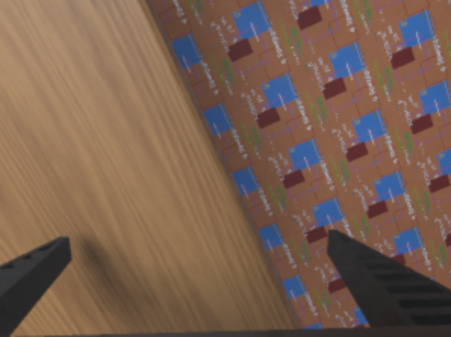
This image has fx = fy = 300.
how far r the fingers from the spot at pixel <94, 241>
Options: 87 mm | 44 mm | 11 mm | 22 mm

44 mm

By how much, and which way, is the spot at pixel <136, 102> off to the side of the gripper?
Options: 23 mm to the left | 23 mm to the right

23 mm to the left

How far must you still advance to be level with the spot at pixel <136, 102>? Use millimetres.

7 mm

